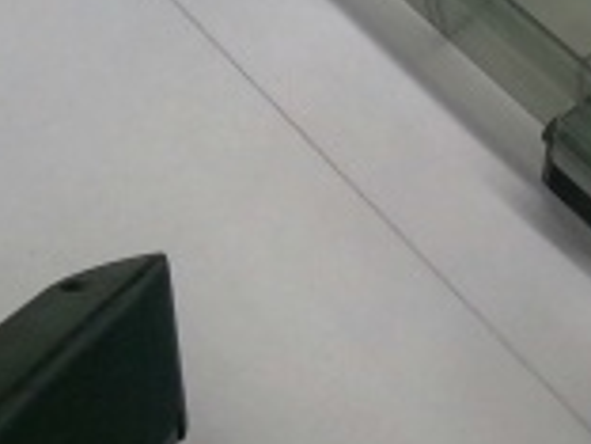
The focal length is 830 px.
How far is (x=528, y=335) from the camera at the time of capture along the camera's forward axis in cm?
16.5

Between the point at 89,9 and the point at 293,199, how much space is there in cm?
8.1

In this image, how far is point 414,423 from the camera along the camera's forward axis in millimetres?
166

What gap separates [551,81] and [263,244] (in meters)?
0.07

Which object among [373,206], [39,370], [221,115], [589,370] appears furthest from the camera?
[221,115]

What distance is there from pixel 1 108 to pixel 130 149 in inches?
1.50

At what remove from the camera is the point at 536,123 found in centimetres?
18.1

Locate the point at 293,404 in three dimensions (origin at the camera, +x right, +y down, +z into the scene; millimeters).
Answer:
(0, 38, 175)

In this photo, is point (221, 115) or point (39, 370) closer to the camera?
point (39, 370)

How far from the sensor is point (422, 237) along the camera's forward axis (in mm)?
180

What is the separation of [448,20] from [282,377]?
0.08 metres

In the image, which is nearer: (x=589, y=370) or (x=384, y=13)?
(x=589, y=370)

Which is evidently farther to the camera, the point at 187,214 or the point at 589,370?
the point at 187,214

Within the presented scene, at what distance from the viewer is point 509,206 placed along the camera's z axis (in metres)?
0.18

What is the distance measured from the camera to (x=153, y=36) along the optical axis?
0.22 meters

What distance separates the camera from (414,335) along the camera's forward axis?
0.17m

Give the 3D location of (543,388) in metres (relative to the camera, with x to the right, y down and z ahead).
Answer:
(0.050, 0.034, 0.160)

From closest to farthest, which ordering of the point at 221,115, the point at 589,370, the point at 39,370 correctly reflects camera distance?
the point at 39,370 < the point at 589,370 < the point at 221,115

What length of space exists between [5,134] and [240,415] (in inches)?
3.76

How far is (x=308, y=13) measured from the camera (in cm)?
21.0

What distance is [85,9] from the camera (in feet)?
0.76

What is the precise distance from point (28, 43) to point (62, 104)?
0.072ft

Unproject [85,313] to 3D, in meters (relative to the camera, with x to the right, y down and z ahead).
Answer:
(-0.019, 0.009, 0.083)
